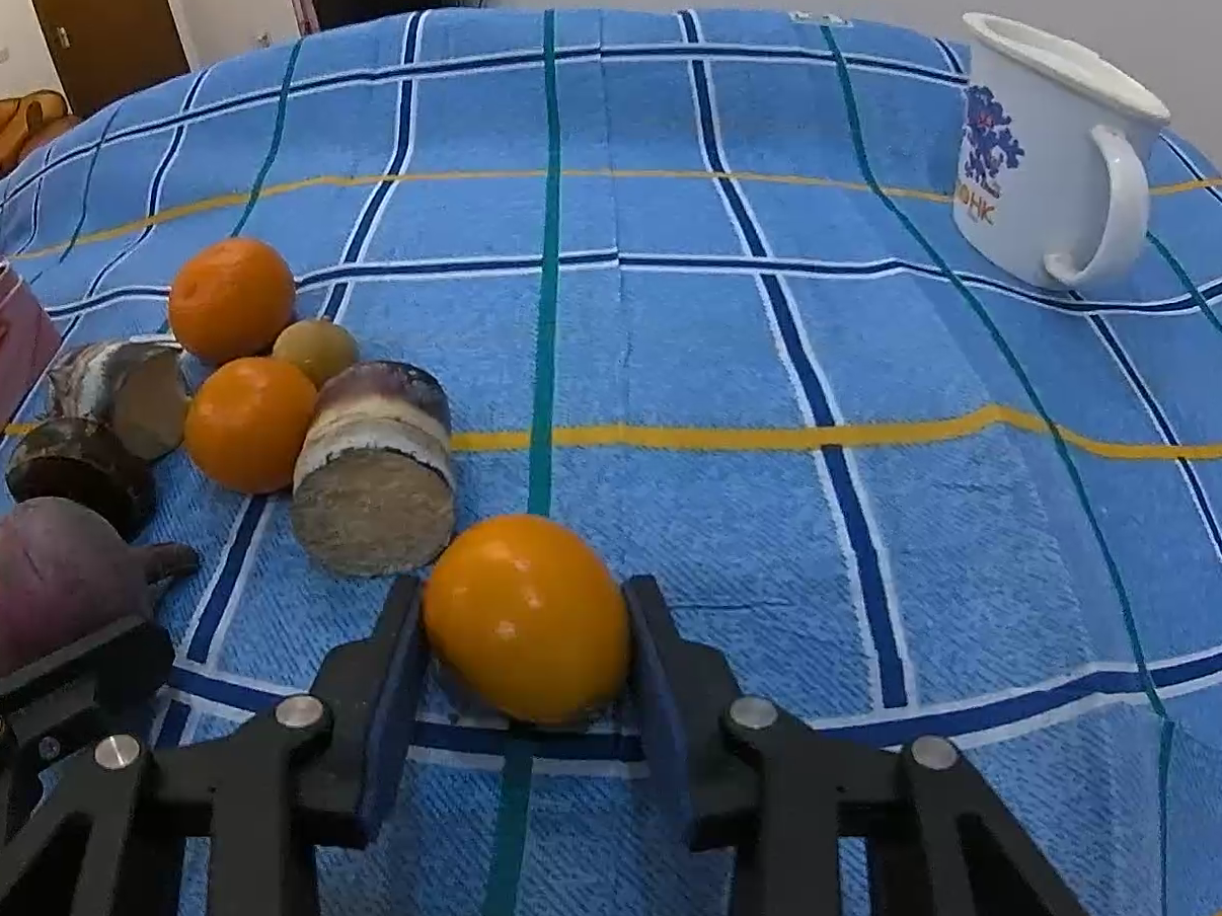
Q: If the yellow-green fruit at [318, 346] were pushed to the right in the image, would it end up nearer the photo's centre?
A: Yes
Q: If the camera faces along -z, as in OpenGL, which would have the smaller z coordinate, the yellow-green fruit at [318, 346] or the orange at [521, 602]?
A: The yellow-green fruit
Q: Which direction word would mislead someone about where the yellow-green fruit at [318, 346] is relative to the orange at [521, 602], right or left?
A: Right
